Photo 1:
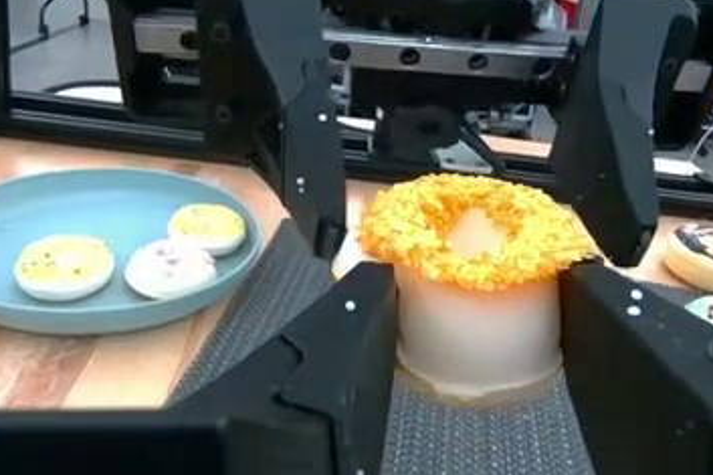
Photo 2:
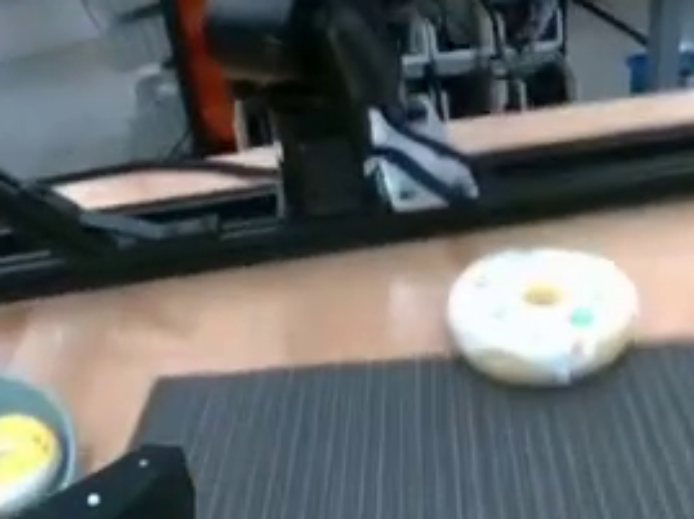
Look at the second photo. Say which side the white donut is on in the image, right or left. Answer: right
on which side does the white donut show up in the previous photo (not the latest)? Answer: left
